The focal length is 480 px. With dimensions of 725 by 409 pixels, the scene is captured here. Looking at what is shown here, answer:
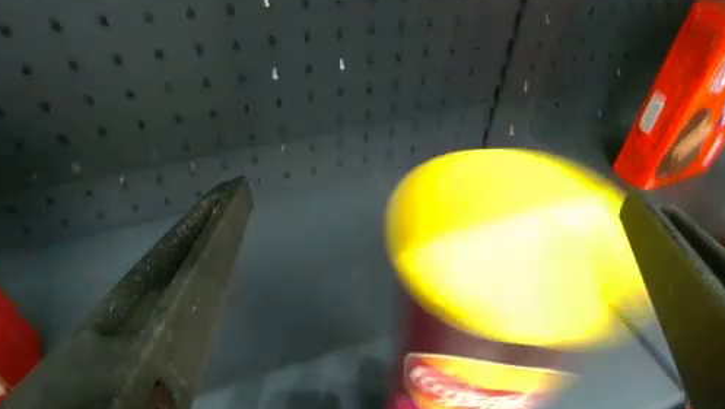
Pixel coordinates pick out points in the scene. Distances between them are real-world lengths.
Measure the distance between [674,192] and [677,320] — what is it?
45.0cm

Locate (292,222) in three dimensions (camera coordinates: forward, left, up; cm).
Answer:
(41.4, 5.9, -1.6)

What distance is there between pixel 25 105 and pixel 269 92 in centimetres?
15.5

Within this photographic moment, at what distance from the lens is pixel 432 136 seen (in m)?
0.46

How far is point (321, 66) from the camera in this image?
372 mm

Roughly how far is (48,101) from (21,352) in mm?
158

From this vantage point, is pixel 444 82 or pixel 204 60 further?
pixel 444 82

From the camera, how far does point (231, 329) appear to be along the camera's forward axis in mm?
340

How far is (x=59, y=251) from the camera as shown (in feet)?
1.26

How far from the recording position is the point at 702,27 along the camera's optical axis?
37.0cm

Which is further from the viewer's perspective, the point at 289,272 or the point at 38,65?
the point at 289,272

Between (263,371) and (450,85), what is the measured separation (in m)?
0.28

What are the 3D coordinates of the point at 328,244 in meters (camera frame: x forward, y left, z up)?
(0.399, 0.027, -0.034)

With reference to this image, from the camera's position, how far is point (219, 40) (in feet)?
1.09

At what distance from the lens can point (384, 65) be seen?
38.8 cm

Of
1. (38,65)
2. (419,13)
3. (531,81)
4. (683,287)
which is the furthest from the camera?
(531,81)

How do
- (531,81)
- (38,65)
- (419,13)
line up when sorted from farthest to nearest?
(531,81)
(419,13)
(38,65)

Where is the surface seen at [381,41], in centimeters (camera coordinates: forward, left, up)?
(37.3, -1.5, 12.5)

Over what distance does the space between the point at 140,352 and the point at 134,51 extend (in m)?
0.29

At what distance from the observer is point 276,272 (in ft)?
1.24

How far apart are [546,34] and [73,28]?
36.3 cm

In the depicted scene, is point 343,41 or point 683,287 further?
point 343,41

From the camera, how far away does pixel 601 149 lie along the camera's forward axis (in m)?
0.51
